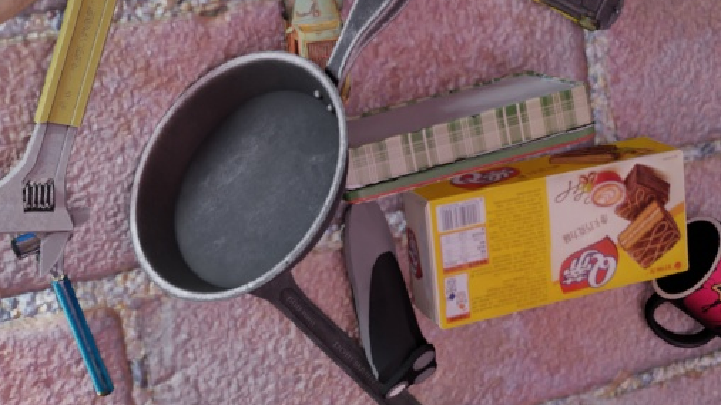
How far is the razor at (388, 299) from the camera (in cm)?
103.6
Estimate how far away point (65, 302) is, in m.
0.951
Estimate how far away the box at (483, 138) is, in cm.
99.6
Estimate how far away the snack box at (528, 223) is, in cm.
107.5
